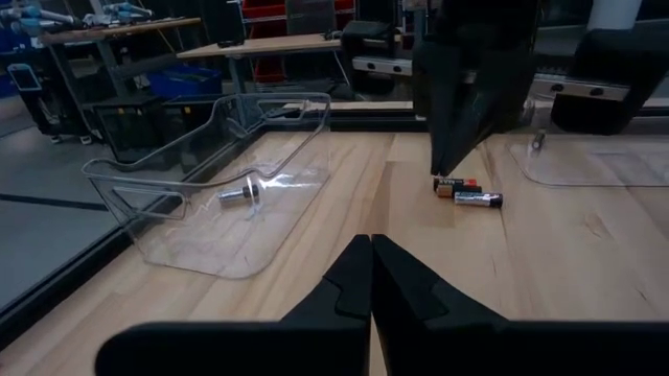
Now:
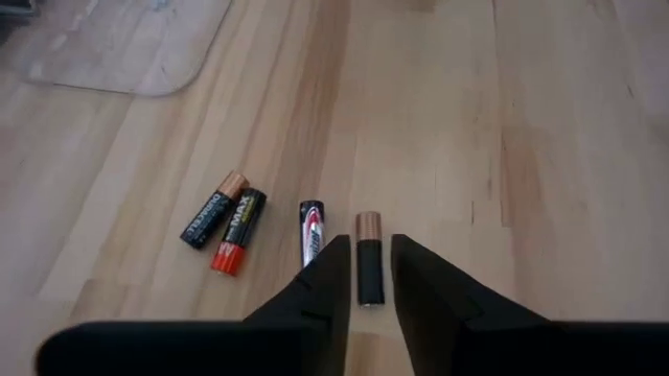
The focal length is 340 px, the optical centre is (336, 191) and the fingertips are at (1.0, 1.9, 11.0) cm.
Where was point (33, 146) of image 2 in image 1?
[134, 309]
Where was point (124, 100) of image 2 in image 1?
[210, 280]
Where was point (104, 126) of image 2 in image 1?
[189, 298]
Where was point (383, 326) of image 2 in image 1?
out of view
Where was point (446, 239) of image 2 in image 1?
out of view
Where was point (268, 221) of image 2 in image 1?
out of view
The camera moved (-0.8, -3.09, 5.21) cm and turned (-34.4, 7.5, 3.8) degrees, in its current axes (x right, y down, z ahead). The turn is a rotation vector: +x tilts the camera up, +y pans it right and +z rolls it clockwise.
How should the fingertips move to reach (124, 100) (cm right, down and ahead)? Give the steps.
Match in image 1: (210, 280)
Lens distortion: small
Corrected for the turn = (210, 280) rotated by (34.4, -7.5, -3.8) degrees = (152, 79)
Parallax in x = 152 - 124 = 28 px
Pixels from centre = 152 - 336 = -184 px
Depth = (focal length * move right - pixels from centre * move ahead) / parallax = (340 * (-0.8) - (-184) * 5.21) / 28 = (-272 - (-958.64)) / 28 = 686.64 / 28 = 24.5 cm
Right of the camera ~ -15.5 cm
Down from the camera ~ -6.6 cm
From the fingertips = (right, down, depth) - fingertips = (-15.5, -6.6, 24.5) - (1.0, 1.9, 11.0) = (-16.5, -8.5, 13.5) cm
If I closed now, would that point be between the fingertips? no
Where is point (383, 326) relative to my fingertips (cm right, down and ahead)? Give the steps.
Match in image 1: out of view, so can't triangulate
Depth ~ 17.0 cm
Right of the camera = (x - centre x) * depth / focal length = (383 - 336) * 17.0 / 340 = 2.4 cm
Down from the camera = (y - centre y) * depth / focal length = (326 - 191) * 17.0 / 340 = 6.8 cm
From the fingertips = (right, down, depth) - fingertips = (2.4, 6.8, 17.0) - (1.0, 1.9, 11.0) = (1.4, 4.9, 6.0) cm
If I closed now, would that point be between the fingertips? no
